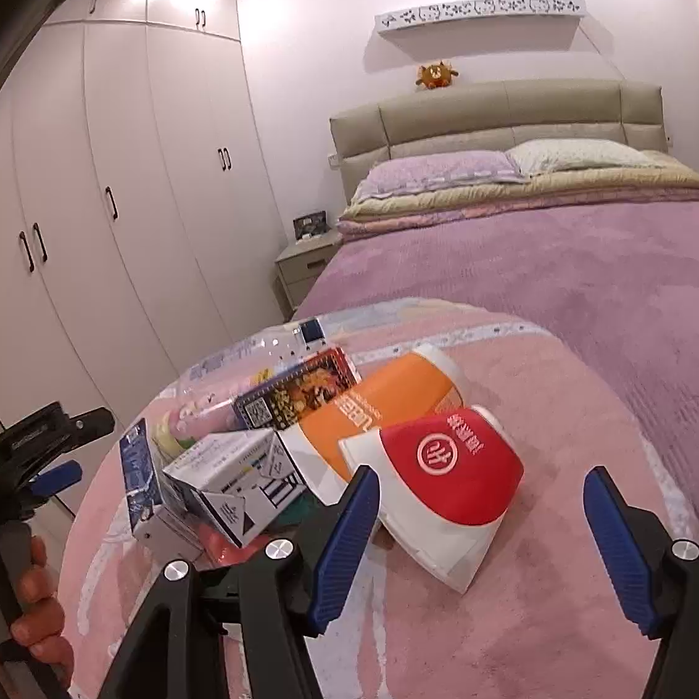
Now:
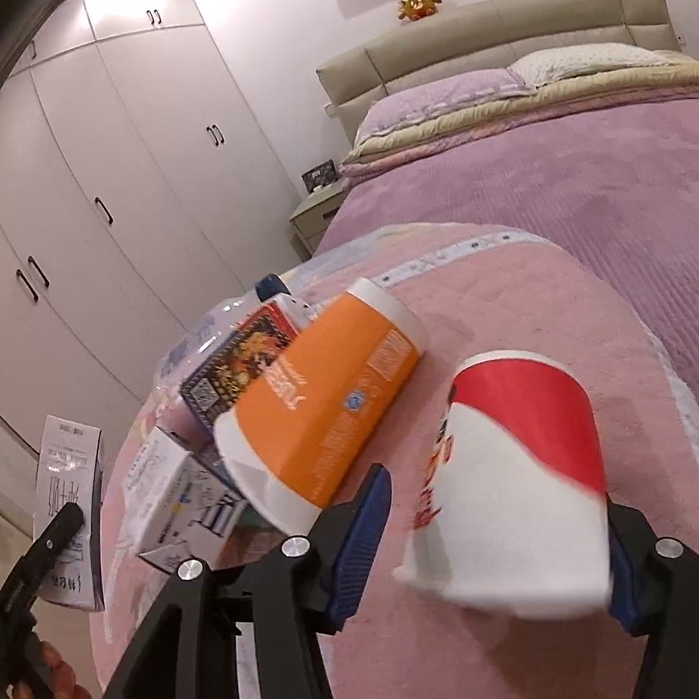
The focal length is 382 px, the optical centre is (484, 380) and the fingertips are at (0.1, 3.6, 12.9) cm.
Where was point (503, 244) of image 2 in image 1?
[519, 332]
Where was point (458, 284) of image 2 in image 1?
[486, 360]
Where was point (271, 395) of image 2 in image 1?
[346, 422]
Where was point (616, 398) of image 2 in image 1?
[607, 453]
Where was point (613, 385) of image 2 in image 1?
[603, 446]
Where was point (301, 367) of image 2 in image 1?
[375, 404]
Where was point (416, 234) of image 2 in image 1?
[439, 311]
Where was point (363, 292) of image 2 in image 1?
[429, 354]
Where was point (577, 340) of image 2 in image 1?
[578, 411]
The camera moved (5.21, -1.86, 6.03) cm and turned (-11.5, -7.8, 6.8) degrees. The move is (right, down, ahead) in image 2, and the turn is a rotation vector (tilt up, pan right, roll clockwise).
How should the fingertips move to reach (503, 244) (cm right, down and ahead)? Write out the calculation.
In image 1: (519, 332)
Lens distortion: small
Corrected for the turn = (519, 332) rotated by (11.5, 7.8, -6.8) degrees = (564, 242)
Parallax in x = 564 - 503 = 61 px
Pixels from centre = 564 - 484 = 80 px
Depth = (focal length * move right - pixels from centre * move ahead) / parallax = (382 * 5.21 - 80 * 6.03) / 61 = (1990.22 - 482.4) / 61 = 1507.82 / 61 = 24.7 cm
Right of the camera: about 1.3 cm
Down from the camera: about -9.3 cm
Offset = (right, down, depth) - fingertips = (1.3, -9.3, 24.7) - (0.1, 3.6, 12.9) = (1.2, -12.9, 11.8) cm
If I closed now, would that point be between the fingertips? no
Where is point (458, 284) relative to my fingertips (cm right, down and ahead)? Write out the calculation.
In image 1: (486, 360)
Lens distortion: small
Corrected for the turn = (486, 360) rotated by (11.5, 7.8, -6.8) degrees = (532, 277)
Parallax in x = 532 - 458 = 74 px
Pixels from centre = 532 - 484 = 48 px
Depth = (focal length * move right - pixels from centre * move ahead) / parallax = (382 * 5.21 - 48 * 6.03) / 74 = (1990.22 - 289.44) / 74 = 1700.78 / 74 = 23.0 cm
Right of the camera: about -1.6 cm
Down from the camera: about -6.0 cm
Offset = (right, down, depth) - fingertips = (-1.6, -6.0, 23.0) - (0.1, 3.6, 12.9) = (-1.7, -9.6, 10.1) cm
If I closed now, would that point be between the fingertips? no
